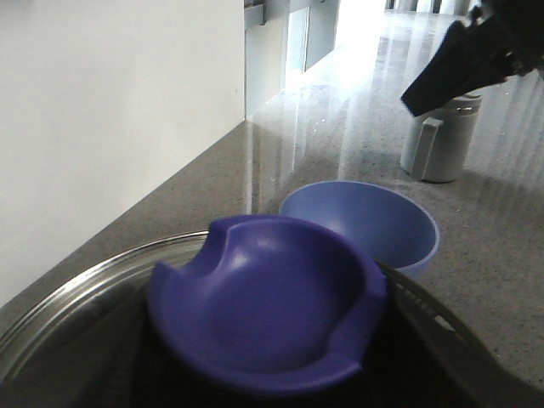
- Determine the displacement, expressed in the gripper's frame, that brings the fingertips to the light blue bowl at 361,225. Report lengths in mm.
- Move the gripper 103 mm to the right, 130 mm down and 319 mm forward.
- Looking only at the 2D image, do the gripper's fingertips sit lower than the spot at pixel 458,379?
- No.
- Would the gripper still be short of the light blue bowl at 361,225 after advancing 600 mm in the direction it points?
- no
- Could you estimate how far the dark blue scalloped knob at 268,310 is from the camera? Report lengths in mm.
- 103 mm, roughly.
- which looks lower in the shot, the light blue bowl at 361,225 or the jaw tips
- The jaw tips are lower in the shot.
